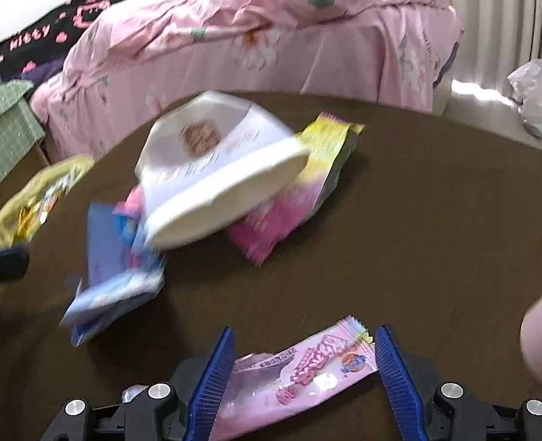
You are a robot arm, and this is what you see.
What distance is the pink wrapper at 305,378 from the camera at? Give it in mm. 111 millimetres, roughly.
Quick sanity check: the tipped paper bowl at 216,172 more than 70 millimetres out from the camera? yes
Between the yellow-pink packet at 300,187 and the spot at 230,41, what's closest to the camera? The yellow-pink packet at 300,187 sits closer.
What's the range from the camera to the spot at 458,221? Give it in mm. Somewhere near 172 millimetres.
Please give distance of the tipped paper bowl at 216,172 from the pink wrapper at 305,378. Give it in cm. Roughly 11.4 centimetres.
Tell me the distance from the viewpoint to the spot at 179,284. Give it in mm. 161 millimetres, roughly.
